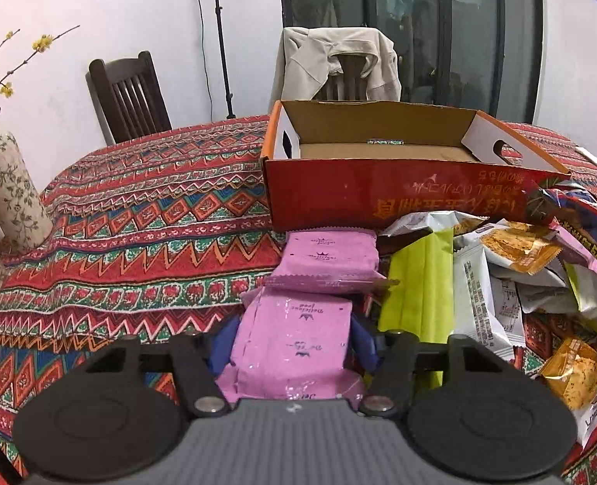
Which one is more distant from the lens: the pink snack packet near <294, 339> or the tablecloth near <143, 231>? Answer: the tablecloth
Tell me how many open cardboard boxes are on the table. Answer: There is one open cardboard box on the table.
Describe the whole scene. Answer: A black and grey gripper reaches toward pink packets on a table with a colourful patterned cloth. An open box sits behind them, and more wrapped packets in green, white and orange lie to the right. In the background are dark wooden chairs, one with a light garment draped over it, and a white wall.
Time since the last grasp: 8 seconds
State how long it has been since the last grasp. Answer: 8 seconds
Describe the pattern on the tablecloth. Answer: Bands of zigzags, diamonds and flowers
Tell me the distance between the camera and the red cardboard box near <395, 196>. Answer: 229mm
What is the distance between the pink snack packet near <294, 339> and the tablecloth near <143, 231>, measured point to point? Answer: 216mm
